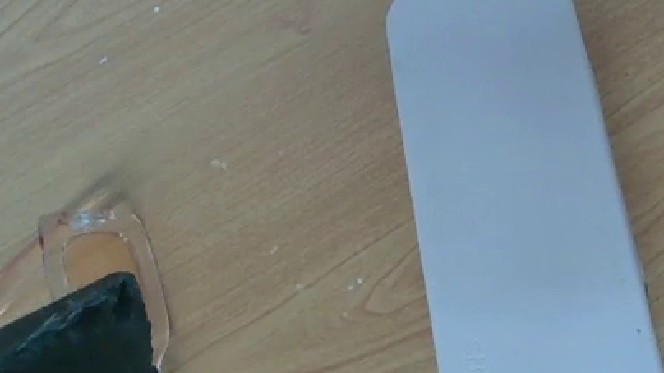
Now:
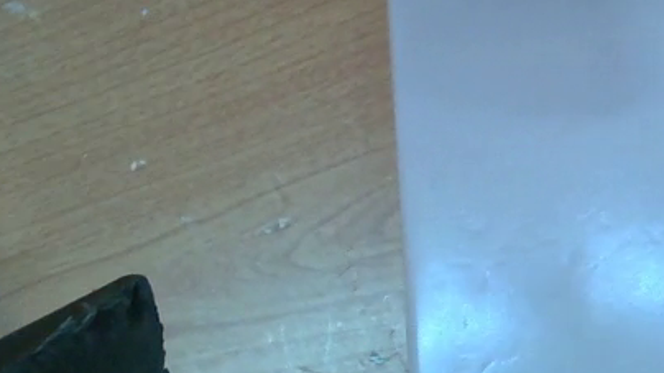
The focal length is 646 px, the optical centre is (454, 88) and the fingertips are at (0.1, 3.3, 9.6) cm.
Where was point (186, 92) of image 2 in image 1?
[302, 197]
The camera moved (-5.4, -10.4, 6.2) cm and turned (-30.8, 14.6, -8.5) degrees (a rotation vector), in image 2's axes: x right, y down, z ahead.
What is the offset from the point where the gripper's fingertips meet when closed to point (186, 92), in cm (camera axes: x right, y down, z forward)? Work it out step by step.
In image 1: (302, 197)
Lens distortion: small
Without the rotation = (302, 197) rotated by (30.8, -14.6, 8.5) degrees = (102, -215)
Disparity in y = -215 - 92 = -307 px
Pixels from centre = -215 - 88 = -303 px
Depth = (focal length * move down - pixels from centre * move ahead) / disparity = (646 * (-10.4) - (-303) * 6.2) / (-307) = (-6718.4 - (-1878.6)) / (-307) = -4839.8 / (-307) = 15.8 cm
Right of the camera = (x - centre x) * depth / focal length = (186 - 454) * 15.8 / 646 = -6.6 cm
Down from the camera = (y - centre y) * depth / focal length = (92 - 88) * 15.8 / 646 = 0.1 cm
Offset = (right, down, depth) - fingertips = (-6.6, 0.1, 15.8) - (0.1, 3.3, 9.6) = (-6.7, -3.2, 6.2) cm
Would closing now pinch that exact spot? no
